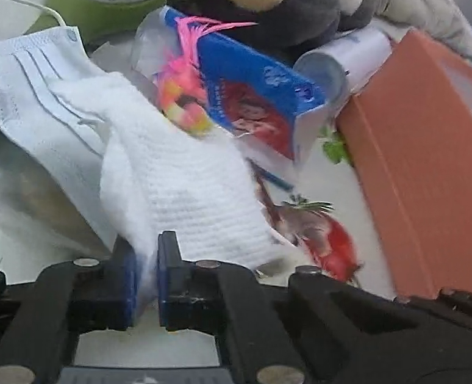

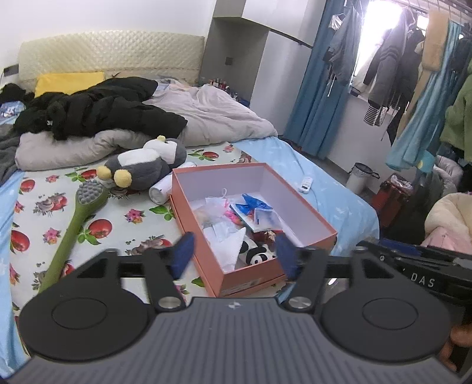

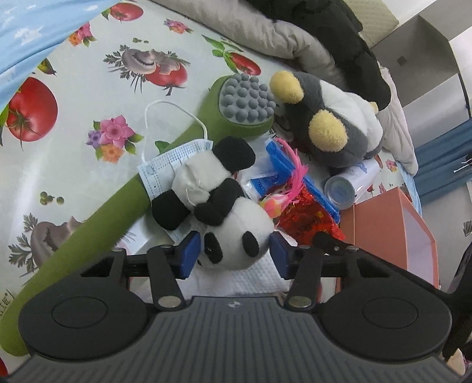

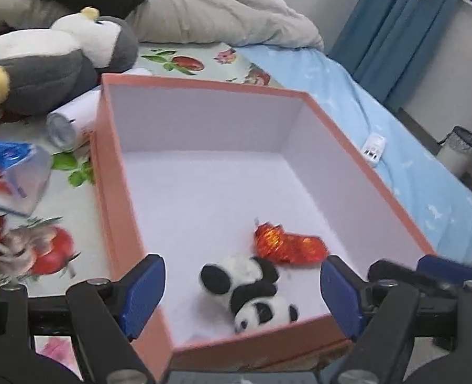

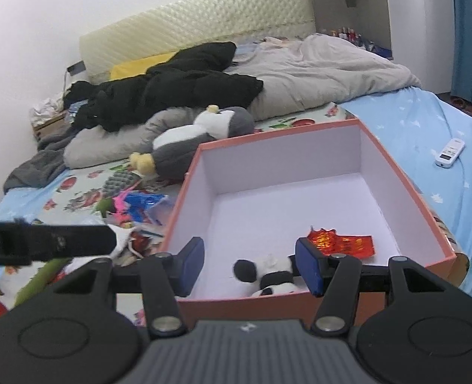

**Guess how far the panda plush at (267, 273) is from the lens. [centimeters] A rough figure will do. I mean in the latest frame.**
33

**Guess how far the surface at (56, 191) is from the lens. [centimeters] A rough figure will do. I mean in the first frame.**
23

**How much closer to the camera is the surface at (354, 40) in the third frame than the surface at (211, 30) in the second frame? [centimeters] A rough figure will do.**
147

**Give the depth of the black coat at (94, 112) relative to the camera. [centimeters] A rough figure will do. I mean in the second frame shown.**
71

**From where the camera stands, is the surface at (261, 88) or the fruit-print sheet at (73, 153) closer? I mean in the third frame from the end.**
fruit-print sheet at (73, 153)

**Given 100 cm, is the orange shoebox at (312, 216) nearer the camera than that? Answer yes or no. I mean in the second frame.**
yes

